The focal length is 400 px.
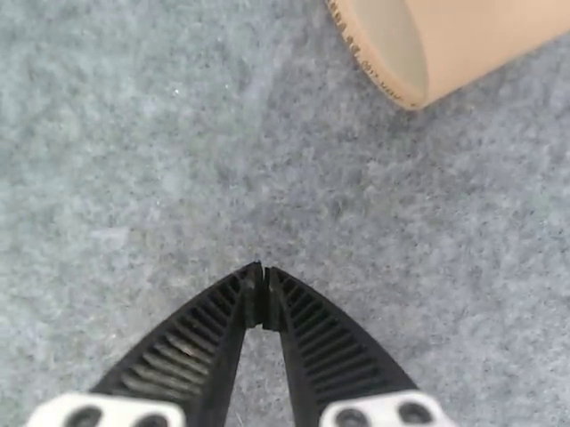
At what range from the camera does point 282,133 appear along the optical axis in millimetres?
128

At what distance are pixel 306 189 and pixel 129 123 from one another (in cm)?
5.8

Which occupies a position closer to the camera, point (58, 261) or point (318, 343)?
point (318, 343)

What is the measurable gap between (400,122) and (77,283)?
11.5cm

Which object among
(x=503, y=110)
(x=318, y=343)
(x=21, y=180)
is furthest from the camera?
(x=503, y=110)

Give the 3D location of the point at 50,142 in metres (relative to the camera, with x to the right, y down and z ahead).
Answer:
(-0.071, -0.021, 0.118)

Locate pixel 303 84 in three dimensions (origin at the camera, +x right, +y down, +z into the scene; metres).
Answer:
(0.003, -0.041, 0.127)

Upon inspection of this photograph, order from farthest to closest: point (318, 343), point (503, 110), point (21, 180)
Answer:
point (503, 110) → point (21, 180) → point (318, 343)

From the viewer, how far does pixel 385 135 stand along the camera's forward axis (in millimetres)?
134

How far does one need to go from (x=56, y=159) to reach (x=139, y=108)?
28mm

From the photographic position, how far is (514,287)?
0.15 meters

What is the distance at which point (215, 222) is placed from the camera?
0.13m

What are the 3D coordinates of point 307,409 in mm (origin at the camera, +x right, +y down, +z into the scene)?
(3, 39, 80)

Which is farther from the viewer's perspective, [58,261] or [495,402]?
[495,402]

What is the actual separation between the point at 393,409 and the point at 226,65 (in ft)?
0.34

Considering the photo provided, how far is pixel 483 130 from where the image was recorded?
0.14 m

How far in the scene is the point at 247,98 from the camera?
125 millimetres

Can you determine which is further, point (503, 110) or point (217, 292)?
point (503, 110)

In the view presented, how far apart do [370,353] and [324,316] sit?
17 millimetres

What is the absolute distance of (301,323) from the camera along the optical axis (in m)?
0.10

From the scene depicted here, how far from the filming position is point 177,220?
4.97 inches

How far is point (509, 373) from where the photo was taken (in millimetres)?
154

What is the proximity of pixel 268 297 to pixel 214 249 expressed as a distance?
0.02 metres
